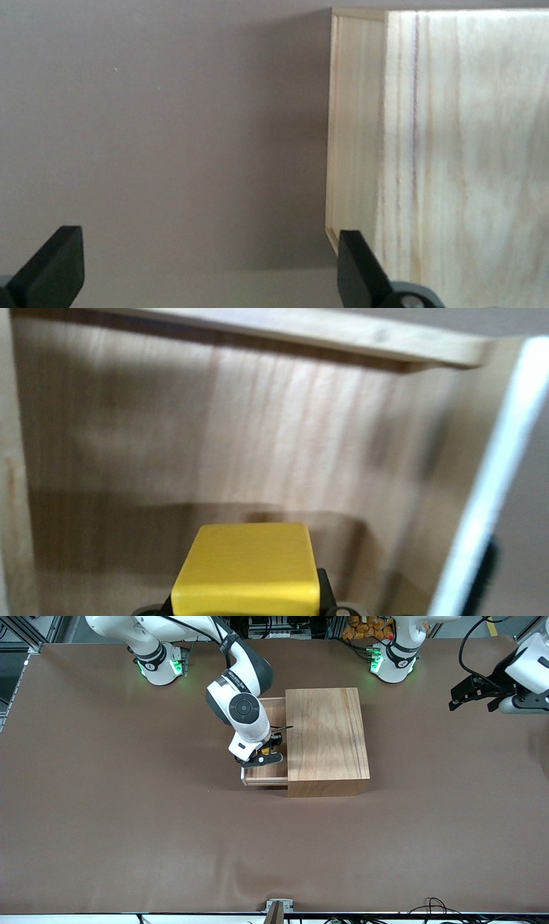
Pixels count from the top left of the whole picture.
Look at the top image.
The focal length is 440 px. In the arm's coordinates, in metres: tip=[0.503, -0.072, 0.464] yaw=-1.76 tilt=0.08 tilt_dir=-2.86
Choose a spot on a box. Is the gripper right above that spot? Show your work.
Box: at (470, 154)
Where the gripper would land: (219, 82)
Offset right in the picture ≈ 0.257 m
Offset up in the picture ≈ -0.052 m
Picture right, in the arm's axes = (cos(yaw), sin(yaw)) = (cos(-1.76), sin(-1.76)) = (-0.188, -0.982)
Picture up, in the arm's axes = (-sin(yaw), cos(yaw)) = (0.982, -0.188)
Move = offset right · picture right + offset up · picture up = 0.257 · (-0.188, -0.982) + (-0.052) · (0.982, -0.188) = (-0.099, -0.243) m
New position = tip + move = (0.503, -0.072) + (-0.099, -0.243) = (0.404, -0.315) m
Distance to move = √((-0.099)² + (-0.243)²) = 0.262 m
Lined up (within 0.02 m)? 0.262 ≥ 0.02, so no
